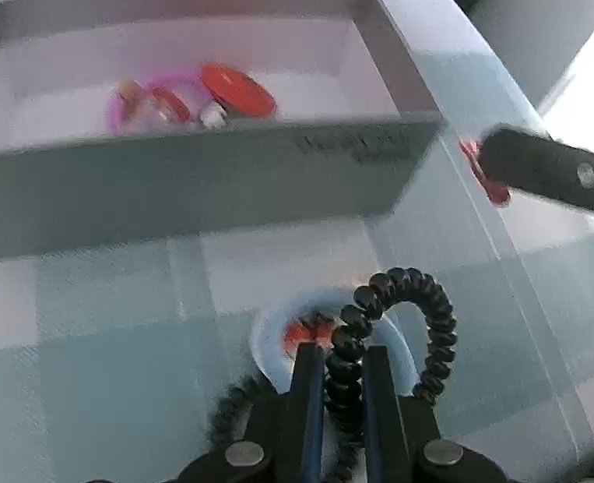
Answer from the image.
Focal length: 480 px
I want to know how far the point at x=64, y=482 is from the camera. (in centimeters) 14 centimeters
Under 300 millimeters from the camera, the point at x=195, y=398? yes
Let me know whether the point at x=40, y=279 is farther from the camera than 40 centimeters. no
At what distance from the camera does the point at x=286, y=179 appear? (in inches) 7 inches
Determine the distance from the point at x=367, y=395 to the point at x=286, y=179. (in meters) 0.10 meters
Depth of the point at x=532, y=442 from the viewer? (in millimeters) 169 millimeters
